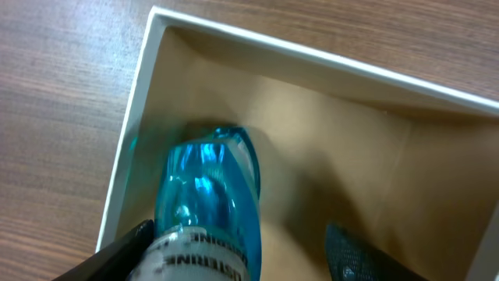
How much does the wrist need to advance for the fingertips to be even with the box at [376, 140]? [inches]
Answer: 4.8 in.
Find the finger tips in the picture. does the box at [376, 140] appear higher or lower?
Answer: Higher.
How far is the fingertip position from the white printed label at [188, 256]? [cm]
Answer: 3.1 cm.
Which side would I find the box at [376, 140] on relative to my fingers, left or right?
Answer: Right.
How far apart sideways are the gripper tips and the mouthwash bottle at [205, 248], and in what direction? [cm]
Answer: 1.1 cm to the left.
